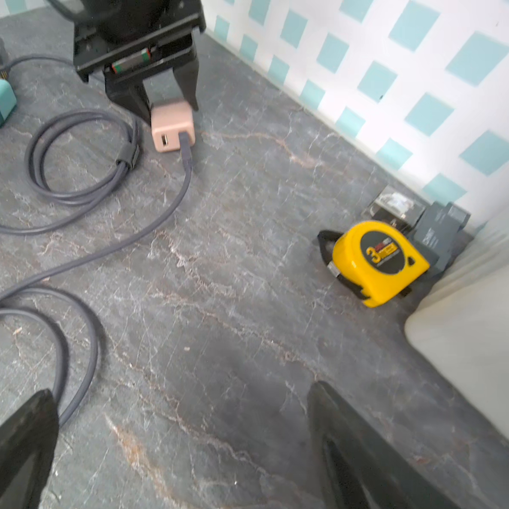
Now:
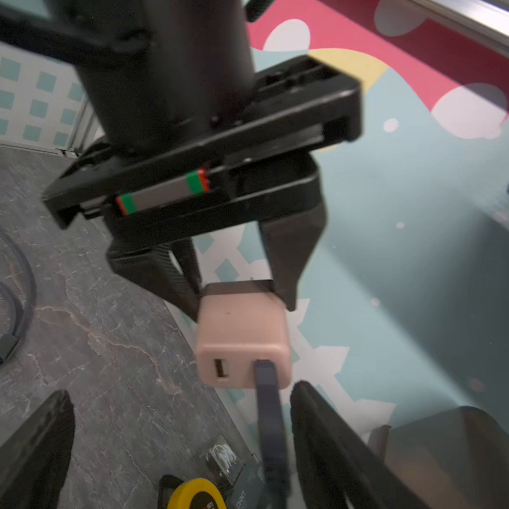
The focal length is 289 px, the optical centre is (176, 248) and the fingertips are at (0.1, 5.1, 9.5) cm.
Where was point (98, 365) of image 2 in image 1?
[220, 157]
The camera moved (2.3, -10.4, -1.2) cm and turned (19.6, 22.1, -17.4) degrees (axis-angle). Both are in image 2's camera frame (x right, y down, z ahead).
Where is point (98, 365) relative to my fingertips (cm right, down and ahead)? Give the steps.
In image 1: (220, 157)
Lens distortion: small, but non-square pixels can throw off triangulation
Depth by eye ≈ 31.7 cm
Right of the camera ≈ -8.6 cm
Down from the camera ≈ 12.0 cm
Offset = (right, down, depth) − fingertips = (-8.6, 12.0, 31.7) − (0.1, 5.1, 9.5) = (-8.7, 6.9, 22.2) cm
Between the fingers? no
